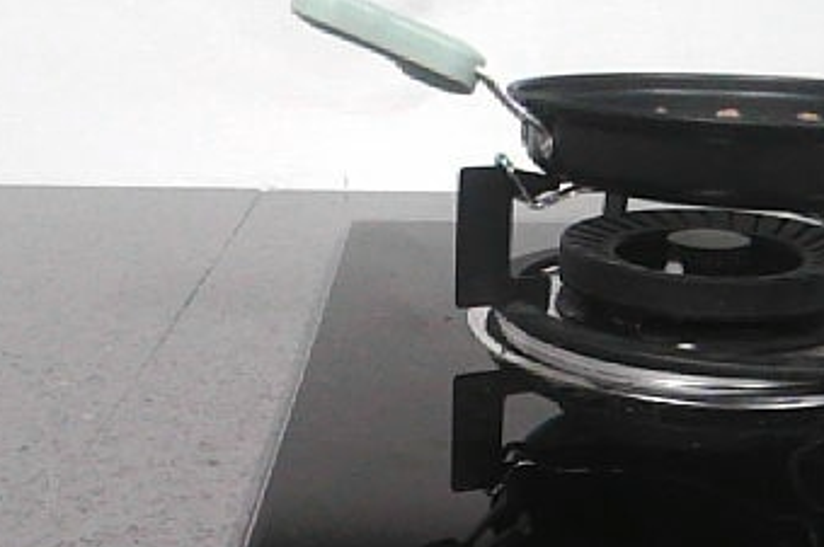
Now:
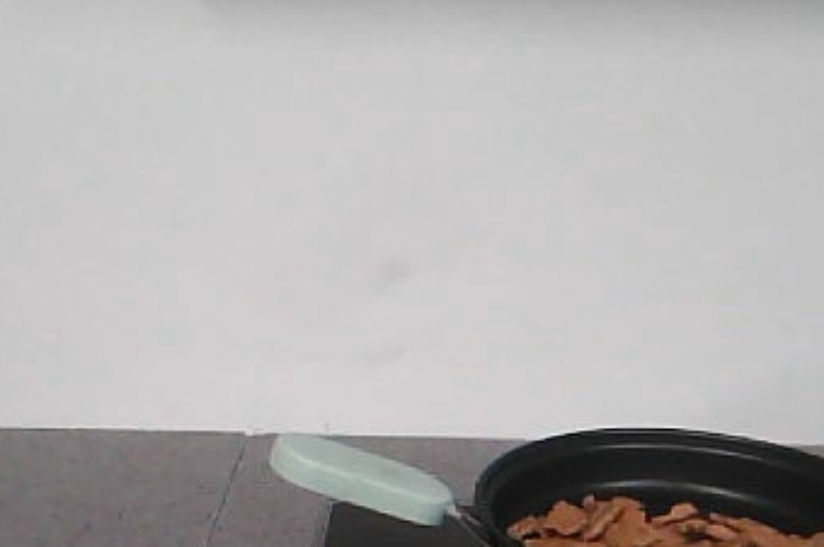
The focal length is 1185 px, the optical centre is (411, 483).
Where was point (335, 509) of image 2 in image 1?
[354, 230]
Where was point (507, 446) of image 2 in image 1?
hidden
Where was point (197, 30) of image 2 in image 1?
out of view
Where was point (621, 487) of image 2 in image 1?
hidden
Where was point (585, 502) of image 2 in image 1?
hidden
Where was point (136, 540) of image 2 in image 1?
[148, 250]
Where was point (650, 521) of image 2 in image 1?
hidden
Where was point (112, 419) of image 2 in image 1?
[122, 176]
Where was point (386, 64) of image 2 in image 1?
out of view
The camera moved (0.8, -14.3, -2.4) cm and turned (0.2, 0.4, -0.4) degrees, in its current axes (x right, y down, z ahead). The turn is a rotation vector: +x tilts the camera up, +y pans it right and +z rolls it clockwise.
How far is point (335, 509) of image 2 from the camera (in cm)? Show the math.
In image 1: (354, 230)
Lens distortion: small
Corrected for the turn = (354, 230) rotated by (-0.2, -0.4, 0.4) degrees = (348, 234)
Shift in y = 234 − 509 = -275 px
Pixels from centre = 234 − 483 = -249 px
Depth = (focal length × move down − pixels from centre × move ahead) ÷ shift = (1185 × (-14.3) − (-249) × (-2.4)) ÷ (-275) = (-16945.5 − 597.6) ÷ (-275) = -17543.1 ÷ (-275) = 63.8 cm
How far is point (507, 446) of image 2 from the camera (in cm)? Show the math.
In image 1: hidden, so can't triangulate
Depth ≈ 72.7 cm
